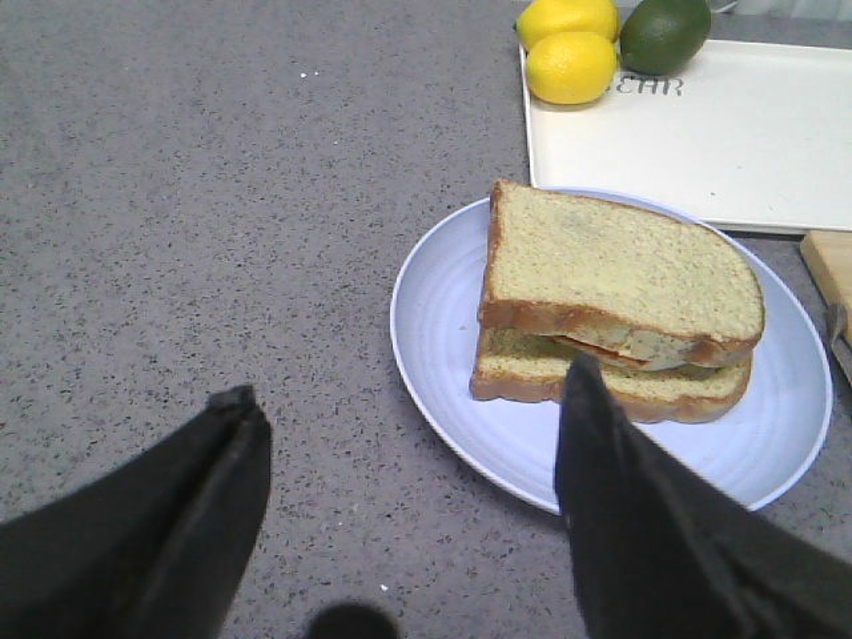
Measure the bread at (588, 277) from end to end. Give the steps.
Real size ≈ 13.8 cm
Opposite edges: (488, 256), (762, 314)
Apparent size = √((762 − 488)² + (314 − 256)²) = 280 px
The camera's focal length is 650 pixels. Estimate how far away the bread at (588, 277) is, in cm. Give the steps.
Depth = focal length × real size / apparent size = 650 × 13.8 / 280 = 32.0 cm
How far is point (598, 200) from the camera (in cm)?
37.8
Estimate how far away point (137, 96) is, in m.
0.53
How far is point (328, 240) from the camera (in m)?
0.42
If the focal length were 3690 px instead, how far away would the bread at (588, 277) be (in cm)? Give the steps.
Depth = focal length × real size / apparent size = 3690 × 13.8 / 280 = 181.9 cm
